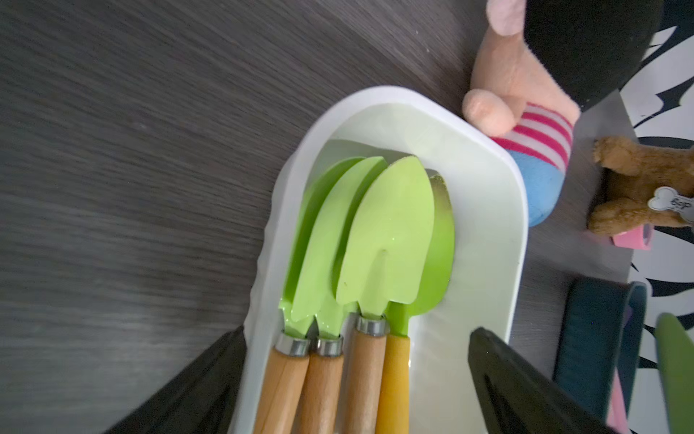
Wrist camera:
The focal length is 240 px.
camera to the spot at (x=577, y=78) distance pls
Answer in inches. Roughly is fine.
6 inches
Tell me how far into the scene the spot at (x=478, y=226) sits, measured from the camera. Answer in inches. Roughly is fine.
6 inches
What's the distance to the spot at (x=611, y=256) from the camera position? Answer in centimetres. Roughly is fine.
50 centimetres
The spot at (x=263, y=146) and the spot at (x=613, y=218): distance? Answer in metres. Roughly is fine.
0.54 metres
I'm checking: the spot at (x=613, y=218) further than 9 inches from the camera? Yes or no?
Yes
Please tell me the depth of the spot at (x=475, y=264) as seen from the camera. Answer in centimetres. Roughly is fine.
16 centimetres
